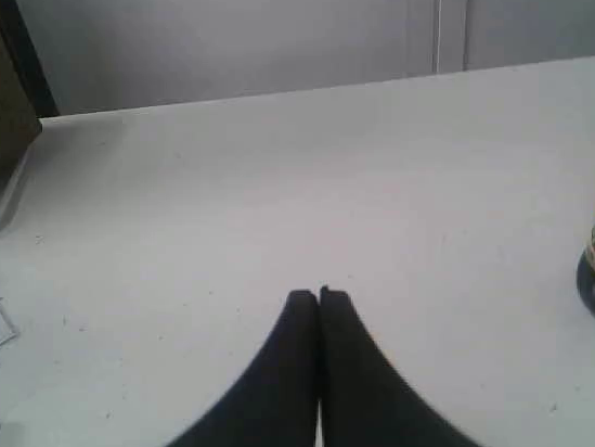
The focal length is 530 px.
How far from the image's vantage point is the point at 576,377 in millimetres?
304

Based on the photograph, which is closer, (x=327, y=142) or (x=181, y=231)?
(x=181, y=231)

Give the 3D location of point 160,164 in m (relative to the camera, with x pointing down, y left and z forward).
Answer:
(-0.064, 0.147, 0.578)

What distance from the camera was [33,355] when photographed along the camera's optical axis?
36.3cm

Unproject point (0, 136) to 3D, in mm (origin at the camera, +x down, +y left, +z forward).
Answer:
(-90, 303, 554)

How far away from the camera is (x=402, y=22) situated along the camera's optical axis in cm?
103.3

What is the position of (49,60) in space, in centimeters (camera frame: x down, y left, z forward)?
(-32.3, 49.0, 105.8)

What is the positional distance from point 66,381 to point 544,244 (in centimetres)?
34.2

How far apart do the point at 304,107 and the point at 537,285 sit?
387 millimetres

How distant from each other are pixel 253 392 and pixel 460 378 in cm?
25.9

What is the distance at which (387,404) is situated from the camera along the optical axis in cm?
7.6

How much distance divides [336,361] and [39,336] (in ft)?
1.131

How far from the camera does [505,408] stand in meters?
0.292

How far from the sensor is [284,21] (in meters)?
1.020

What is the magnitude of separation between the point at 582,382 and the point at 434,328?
85 mm

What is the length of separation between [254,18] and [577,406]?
2.977ft

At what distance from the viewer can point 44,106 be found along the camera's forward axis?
1.088 metres

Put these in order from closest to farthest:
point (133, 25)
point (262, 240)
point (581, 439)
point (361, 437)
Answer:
point (361, 437) < point (581, 439) < point (262, 240) < point (133, 25)

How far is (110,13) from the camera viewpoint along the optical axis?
1.005 meters

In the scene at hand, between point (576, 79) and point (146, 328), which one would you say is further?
point (576, 79)

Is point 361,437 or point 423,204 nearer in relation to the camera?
point 361,437

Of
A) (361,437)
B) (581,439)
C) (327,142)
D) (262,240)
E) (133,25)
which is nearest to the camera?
(361,437)

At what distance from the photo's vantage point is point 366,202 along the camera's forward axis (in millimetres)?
473
